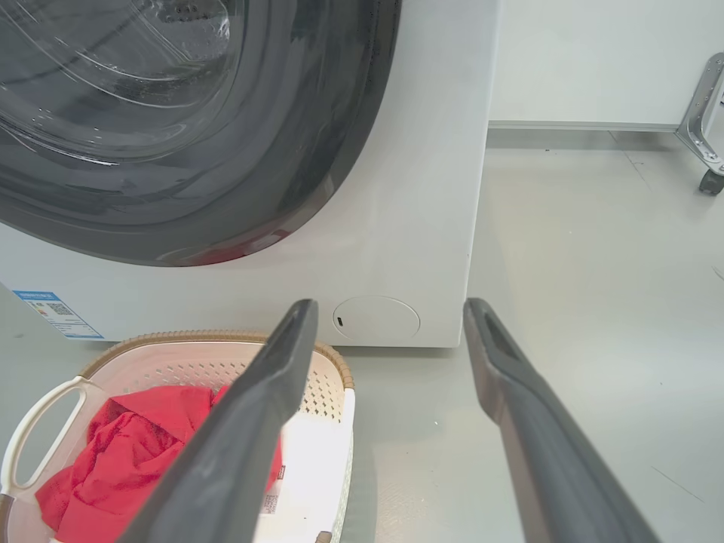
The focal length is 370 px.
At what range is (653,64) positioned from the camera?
2.435 feet

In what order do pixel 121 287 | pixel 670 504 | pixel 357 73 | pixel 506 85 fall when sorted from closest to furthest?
pixel 357 73, pixel 670 504, pixel 121 287, pixel 506 85

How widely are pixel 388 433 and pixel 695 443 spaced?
0.377 meters

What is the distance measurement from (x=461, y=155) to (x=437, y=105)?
4.8 centimetres

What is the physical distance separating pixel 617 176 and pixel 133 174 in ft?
3.060

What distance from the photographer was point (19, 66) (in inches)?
14.14

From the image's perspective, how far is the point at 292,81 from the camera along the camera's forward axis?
0.282 metres

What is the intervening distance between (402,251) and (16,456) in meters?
0.404

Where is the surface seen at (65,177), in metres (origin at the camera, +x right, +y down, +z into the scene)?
(-0.274, -0.086, 0.374)

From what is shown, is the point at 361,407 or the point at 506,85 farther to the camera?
the point at 506,85

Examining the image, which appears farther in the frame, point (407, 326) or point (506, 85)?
point (506, 85)

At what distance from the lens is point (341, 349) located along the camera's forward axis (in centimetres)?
56.8

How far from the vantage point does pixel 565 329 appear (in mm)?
532

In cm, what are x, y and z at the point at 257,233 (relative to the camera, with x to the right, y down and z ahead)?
(-9.7, -3.5, 36.5)

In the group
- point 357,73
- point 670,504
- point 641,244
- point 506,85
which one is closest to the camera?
point 357,73

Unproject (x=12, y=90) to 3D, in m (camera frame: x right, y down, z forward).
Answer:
(-0.312, -0.162, 0.362)

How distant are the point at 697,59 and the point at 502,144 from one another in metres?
0.443

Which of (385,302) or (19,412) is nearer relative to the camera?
(385,302)

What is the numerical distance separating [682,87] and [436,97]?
0.838m

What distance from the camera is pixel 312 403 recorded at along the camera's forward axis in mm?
455

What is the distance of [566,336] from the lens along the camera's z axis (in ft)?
1.715

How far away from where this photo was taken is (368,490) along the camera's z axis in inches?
16.23

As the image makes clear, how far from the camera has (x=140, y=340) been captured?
1.412 ft
